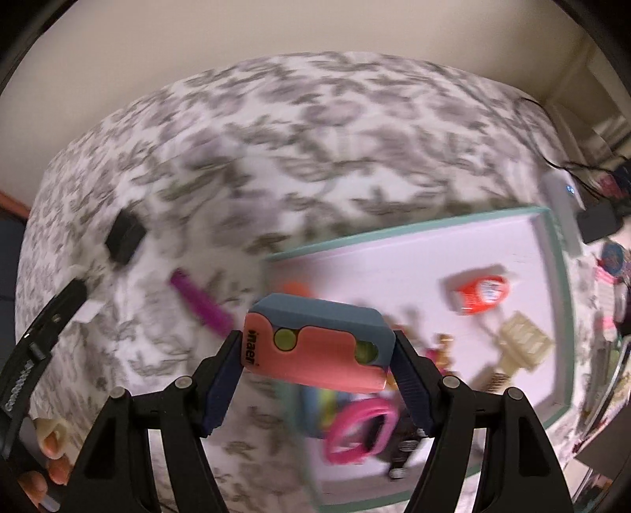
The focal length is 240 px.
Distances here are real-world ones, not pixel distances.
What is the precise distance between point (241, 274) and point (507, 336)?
0.836 ft

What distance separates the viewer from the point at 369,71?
0.235 meters

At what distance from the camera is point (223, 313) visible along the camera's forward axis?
7.64 inches

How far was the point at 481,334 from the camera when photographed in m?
0.173

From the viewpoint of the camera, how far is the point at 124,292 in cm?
21.5

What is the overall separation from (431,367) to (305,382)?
0.053 metres

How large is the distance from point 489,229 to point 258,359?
0.743 feet

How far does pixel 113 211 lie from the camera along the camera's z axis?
9.19 inches

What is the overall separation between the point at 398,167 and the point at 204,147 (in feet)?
0.692

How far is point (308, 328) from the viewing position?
0.102 metres

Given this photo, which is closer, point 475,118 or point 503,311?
point 503,311

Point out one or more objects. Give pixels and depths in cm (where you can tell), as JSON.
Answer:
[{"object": "black adapter", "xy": [124, 237], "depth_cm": 19.6}, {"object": "orange bottle", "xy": [479, 293], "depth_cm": 16.2}, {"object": "cream comb", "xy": [519, 347]}, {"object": "pink-and-blue box", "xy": [316, 346], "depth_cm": 10.0}]

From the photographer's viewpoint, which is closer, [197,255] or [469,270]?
[469,270]

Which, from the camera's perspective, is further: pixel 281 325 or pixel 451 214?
pixel 451 214

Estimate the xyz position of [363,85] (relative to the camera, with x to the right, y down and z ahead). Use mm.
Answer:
(60, -228, 230)

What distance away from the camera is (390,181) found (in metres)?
0.202

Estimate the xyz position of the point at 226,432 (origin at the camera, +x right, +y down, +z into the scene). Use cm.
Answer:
(-8.3, 15.1, 18.1)

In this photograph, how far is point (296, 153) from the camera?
218 millimetres
